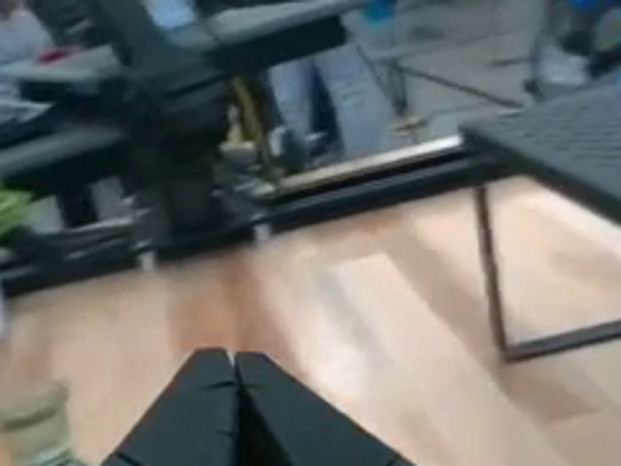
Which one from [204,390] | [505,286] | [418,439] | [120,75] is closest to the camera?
[204,390]

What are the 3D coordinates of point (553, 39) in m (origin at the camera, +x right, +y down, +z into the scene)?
(0.998, -0.816, 3.775)

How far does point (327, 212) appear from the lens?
772 mm

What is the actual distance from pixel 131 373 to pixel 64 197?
53.5cm

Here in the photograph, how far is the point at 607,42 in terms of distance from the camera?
12.129 ft

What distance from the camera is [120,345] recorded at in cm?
59.1

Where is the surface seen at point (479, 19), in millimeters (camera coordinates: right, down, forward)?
(873, -1141, 4708)

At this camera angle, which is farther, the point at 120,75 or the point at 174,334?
the point at 120,75

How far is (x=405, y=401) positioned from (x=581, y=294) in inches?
5.96

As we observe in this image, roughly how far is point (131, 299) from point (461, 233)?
0.267 m

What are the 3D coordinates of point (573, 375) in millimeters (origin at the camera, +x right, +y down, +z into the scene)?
(134, 75, 467)

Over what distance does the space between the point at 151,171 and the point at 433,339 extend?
329mm

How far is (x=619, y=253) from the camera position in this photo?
1.963 ft

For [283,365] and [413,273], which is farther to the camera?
[413,273]

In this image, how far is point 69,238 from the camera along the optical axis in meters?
0.781

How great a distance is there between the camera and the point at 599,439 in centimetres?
41.2

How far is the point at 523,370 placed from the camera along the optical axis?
1.576 feet

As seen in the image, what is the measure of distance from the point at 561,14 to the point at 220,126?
3444mm

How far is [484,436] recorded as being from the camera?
42.6 centimetres

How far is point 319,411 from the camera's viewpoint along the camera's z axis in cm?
8.5

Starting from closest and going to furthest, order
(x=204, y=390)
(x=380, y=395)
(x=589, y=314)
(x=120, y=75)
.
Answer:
1. (x=204, y=390)
2. (x=380, y=395)
3. (x=589, y=314)
4. (x=120, y=75)

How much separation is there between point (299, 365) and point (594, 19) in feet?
11.863

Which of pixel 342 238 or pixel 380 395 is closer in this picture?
pixel 380 395
